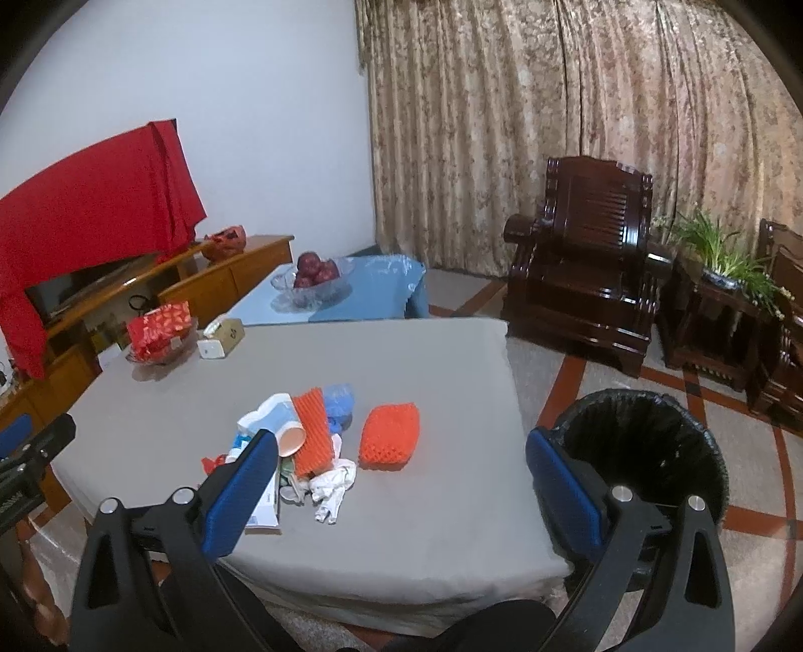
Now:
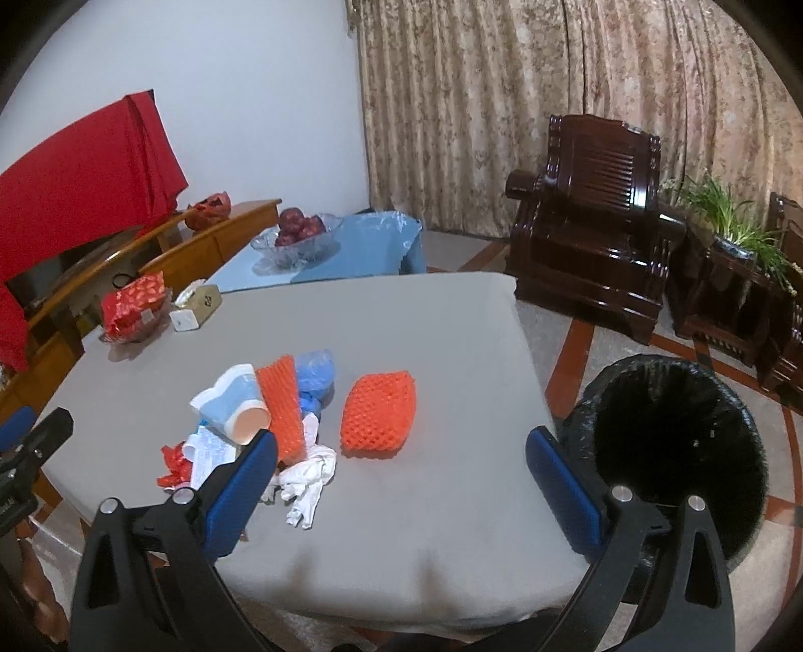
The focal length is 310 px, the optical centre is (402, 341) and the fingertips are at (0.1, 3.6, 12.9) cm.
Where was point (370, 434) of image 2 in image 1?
[383, 450]
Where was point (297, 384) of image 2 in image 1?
[326, 411]
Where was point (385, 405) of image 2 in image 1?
[395, 429]
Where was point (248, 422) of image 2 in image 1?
[289, 438]
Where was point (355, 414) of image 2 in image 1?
[371, 434]
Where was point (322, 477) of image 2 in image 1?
[345, 483]
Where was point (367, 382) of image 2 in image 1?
[381, 411]
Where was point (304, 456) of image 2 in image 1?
[331, 466]
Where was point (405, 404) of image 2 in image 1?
[411, 429]
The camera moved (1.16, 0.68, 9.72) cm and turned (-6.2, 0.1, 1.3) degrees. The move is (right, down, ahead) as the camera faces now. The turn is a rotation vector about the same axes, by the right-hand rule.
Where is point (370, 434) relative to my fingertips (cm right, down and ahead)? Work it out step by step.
In image 1: (383, 450)
Lens distortion: too large to triangulate
Estimated depth ≈ 31.2 cm
Right of the camera ≈ -3.3 cm
Down from the camera ≈ 9.7 cm
From the fingertips = (right, down, depth) - fingertips = (-3.3, 9.7, 31.2) - (0.1, 3.6, 12.9) = (-3.4, 6.1, 18.3) cm
Between the fingers? no
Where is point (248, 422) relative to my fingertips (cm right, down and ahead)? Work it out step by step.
In image 1: (289, 438)
Lens distortion: too large to triangulate
Estimated depth ≈ 27.0 cm
Right of the camera ≈ -15.2 cm
Down from the camera ≈ 7.9 cm
From the fingertips = (right, down, depth) - fingertips = (-15.2, 7.9, 27.0) - (0.1, 3.6, 12.9) = (-15.3, 4.3, 14.1) cm
Between the fingers? no
